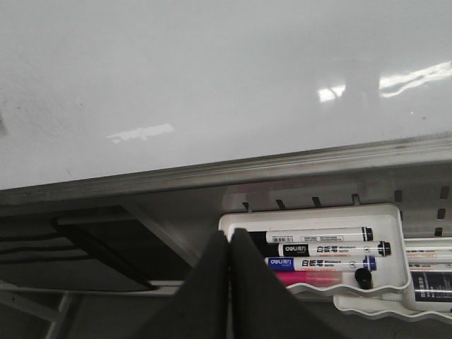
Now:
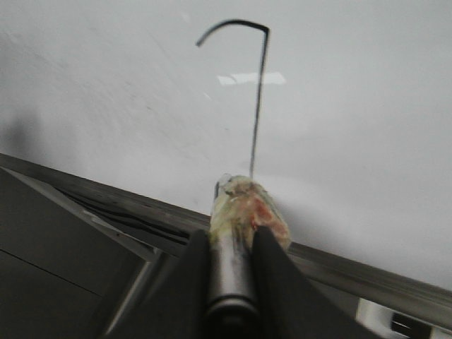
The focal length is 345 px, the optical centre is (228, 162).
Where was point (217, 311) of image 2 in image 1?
on the gripper
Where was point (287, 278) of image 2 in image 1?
on the gripper
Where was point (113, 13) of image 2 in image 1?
out of view
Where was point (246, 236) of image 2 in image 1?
moved
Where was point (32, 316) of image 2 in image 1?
out of view
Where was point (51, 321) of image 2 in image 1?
out of view
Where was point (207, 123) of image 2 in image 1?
[66, 106]
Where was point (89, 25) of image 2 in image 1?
out of view
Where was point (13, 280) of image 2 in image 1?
out of view
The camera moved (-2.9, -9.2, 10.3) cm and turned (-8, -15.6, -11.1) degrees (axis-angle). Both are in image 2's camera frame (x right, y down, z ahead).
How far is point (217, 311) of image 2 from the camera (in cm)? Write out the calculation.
In image 1: it moves with the camera, so can't triangulate
Depth by eye: about 7.8 cm
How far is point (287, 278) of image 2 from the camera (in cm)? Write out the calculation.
In image 1: it moves with the camera, so can't triangulate
Depth by eye: about 8.1 cm
